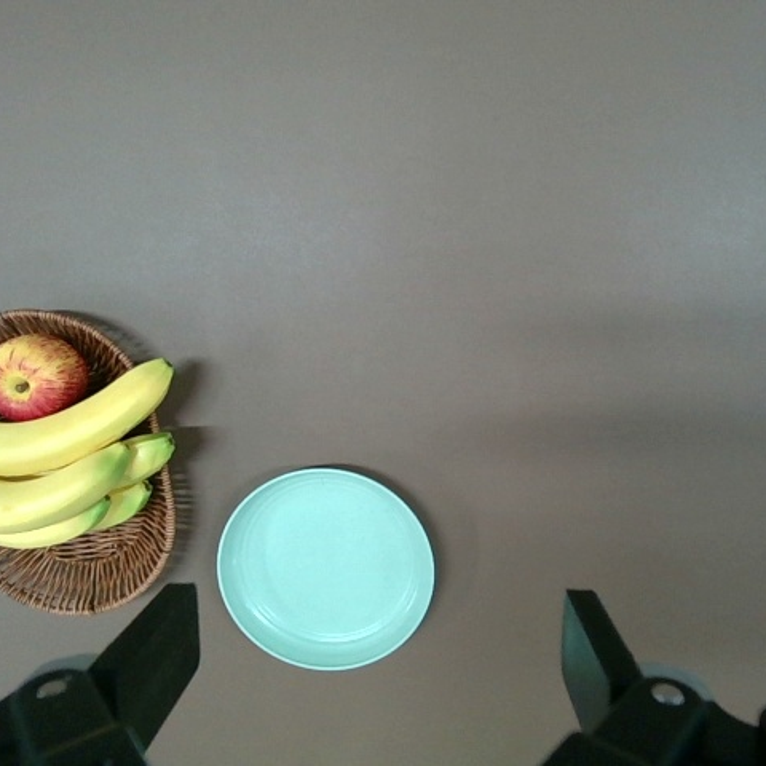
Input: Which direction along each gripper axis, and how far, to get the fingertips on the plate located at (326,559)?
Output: 8.0 cm to the left, 13.4 cm down, 40.9 cm forward.
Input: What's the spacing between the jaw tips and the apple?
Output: 44.3 cm.
